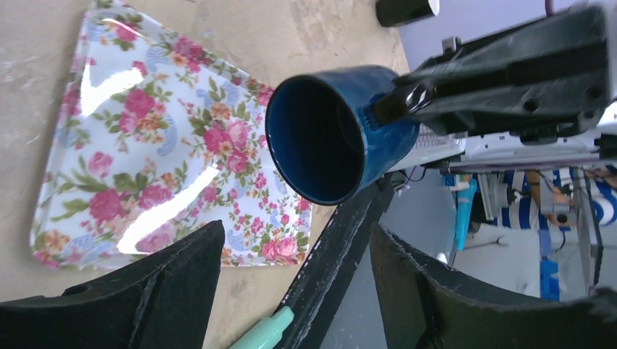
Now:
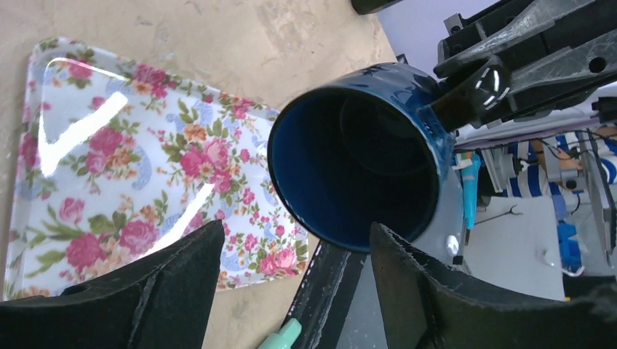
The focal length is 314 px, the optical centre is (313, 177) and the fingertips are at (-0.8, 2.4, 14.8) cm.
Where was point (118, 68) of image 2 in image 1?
[161, 37]
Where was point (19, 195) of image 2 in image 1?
[58, 140]
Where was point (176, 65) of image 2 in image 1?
[212, 44]
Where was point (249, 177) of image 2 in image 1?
[264, 162]
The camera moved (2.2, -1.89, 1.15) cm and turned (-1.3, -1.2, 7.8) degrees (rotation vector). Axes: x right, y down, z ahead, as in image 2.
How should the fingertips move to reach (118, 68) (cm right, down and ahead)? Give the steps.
Same point in image 1: (161, 37)
Lens distortion: small
Without the rotation = (161, 37) rotated by (1.3, 1.2, -7.8) degrees = (150, 51)
Shift in x = 150 - 118 = 32 px
Pixels from centre = 150 - 313 = -163 px
Depth = (focal length × move right - pixels from centre × move ahead) / shift = (314 × 2.2 - (-163) × 1.15) / 32 = (690.8 - (-187.45)) / 32 = 878.25 / 32 = 27.4 cm
Right of the camera ≈ -17.2 cm
Down from the camera ≈ -9.6 cm
Offset = (right, down, depth) - fingertips = (-17.2, -9.6, 27.4) - (-0.8, 2.4, 14.8) = (-16.4, -12.0, 12.6) cm
Would the fingertips close on that exact spot? no
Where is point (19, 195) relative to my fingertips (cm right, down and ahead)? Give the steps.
Same point in image 1: (58, 140)
Lens distortion: small
Without the rotation = (58, 140) rotated by (1.3, 1.2, -7.8) degrees = (65, 167)
Shift in x = 65 - 19 = 46 px
Pixels from centre = 65 - 313 = -248 px
Depth = (focal length × move right - pixels from centre × move ahead) / shift = (314 × 2.2 - (-248) × 1.15) / 46 = (690.8 - (-285.2)) / 46 = 976 / 46 = 21.2 cm
Right of the camera ≈ -20.2 cm
Down from the camera ≈ 1.2 cm
Offset = (right, down, depth) - fingertips = (-20.2, 1.2, 21.2) - (-0.8, 2.4, 14.8) = (-19.4, -1.2, 6.4) cm
Would the fingertips close on that exact spot? no
